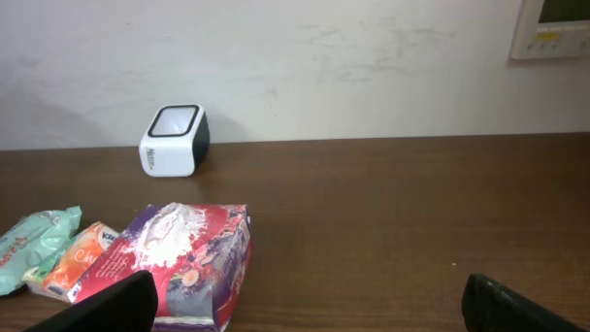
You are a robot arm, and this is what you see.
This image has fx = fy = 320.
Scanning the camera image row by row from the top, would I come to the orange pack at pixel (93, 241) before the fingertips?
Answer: Yes
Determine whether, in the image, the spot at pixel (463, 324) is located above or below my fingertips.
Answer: Below
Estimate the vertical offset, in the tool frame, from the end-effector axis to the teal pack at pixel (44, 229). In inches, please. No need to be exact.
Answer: 5 in down
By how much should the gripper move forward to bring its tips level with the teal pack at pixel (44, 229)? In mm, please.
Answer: 215 mm
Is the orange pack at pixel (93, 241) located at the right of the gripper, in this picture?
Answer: No
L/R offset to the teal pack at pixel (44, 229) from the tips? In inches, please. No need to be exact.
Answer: 12 in left
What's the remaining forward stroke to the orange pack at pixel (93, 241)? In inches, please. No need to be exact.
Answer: 7 in
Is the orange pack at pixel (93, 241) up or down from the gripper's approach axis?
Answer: Down
